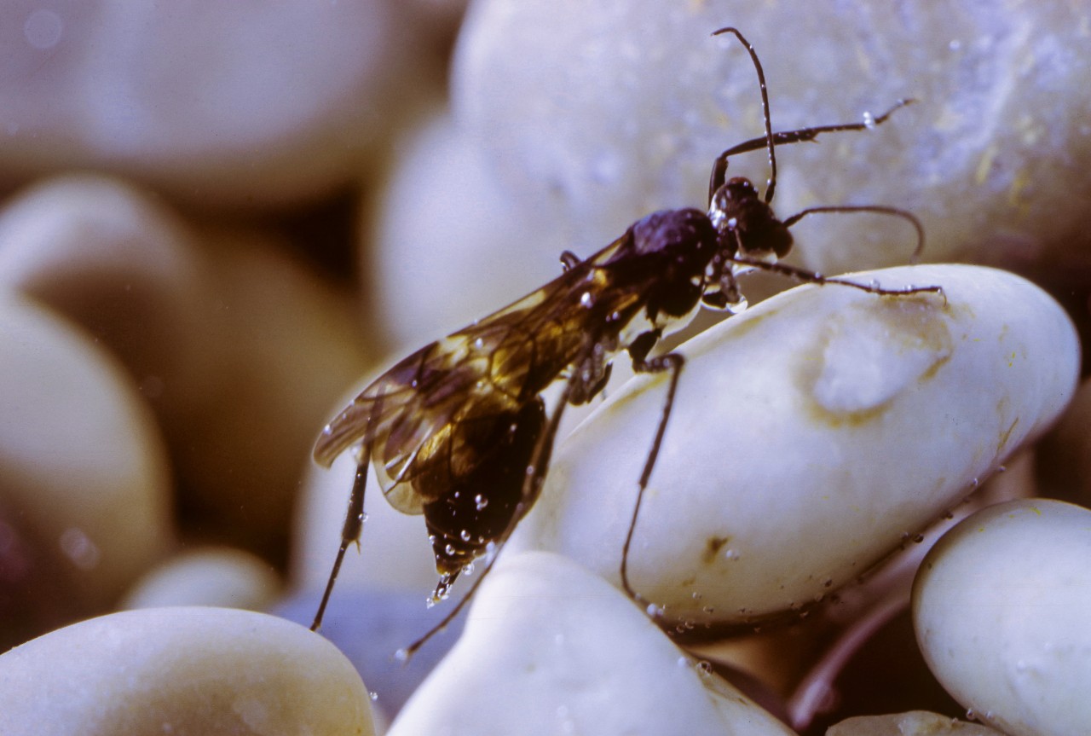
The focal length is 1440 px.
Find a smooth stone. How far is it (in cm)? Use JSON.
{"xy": [809, 440], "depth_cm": 2.5}
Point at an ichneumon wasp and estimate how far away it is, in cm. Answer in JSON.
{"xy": [564, 333], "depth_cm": 2.8}
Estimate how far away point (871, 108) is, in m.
0.031
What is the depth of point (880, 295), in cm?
2.6
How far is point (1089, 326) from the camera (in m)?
0.030
